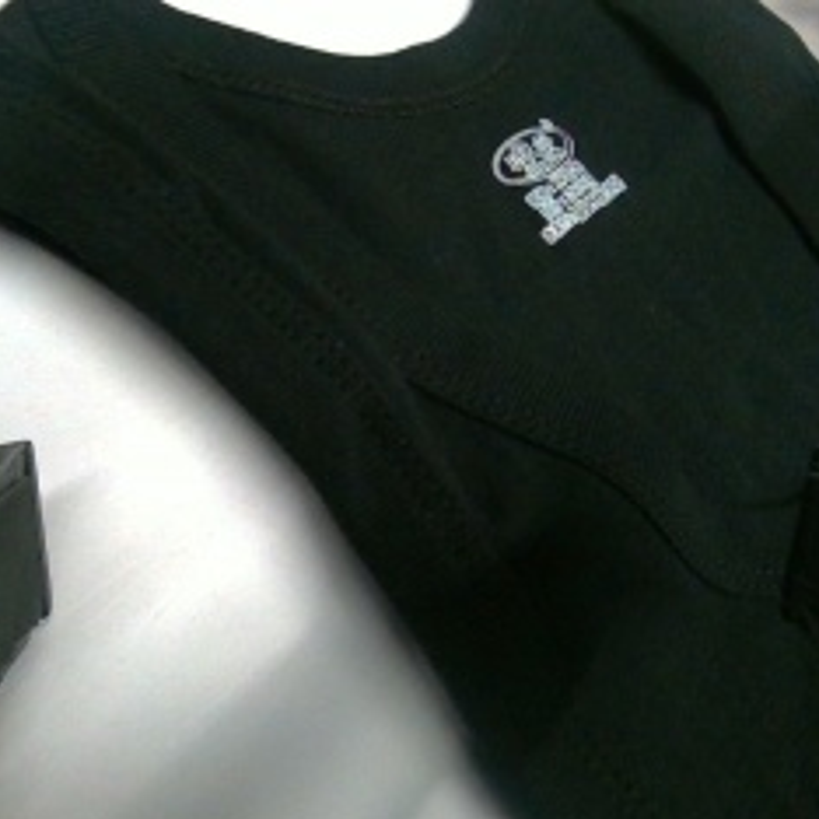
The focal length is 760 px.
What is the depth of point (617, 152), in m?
0.167
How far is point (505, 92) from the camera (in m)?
0.161
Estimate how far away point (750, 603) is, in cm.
13.2
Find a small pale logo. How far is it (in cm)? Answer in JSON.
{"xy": [551, 180], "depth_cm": 15.6}
